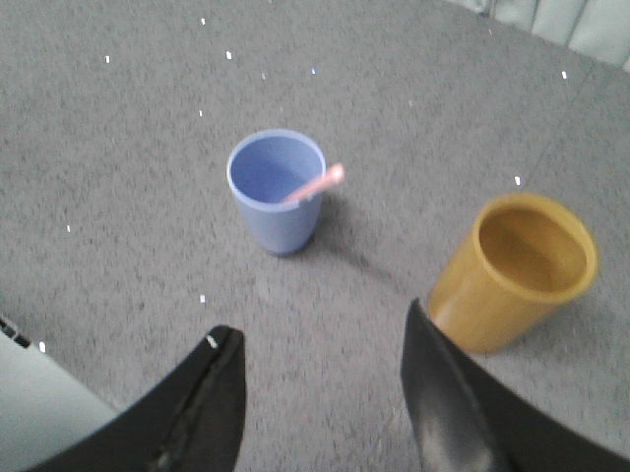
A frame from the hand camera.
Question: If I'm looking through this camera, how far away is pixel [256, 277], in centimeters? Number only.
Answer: 44.9

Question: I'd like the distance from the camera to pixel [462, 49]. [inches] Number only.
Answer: 24.2

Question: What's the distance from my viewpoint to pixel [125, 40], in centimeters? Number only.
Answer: 60.9

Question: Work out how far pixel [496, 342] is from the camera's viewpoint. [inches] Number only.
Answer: 15.2

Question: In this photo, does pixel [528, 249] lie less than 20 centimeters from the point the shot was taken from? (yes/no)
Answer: no

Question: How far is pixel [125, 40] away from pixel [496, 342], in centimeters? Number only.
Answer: 54.5

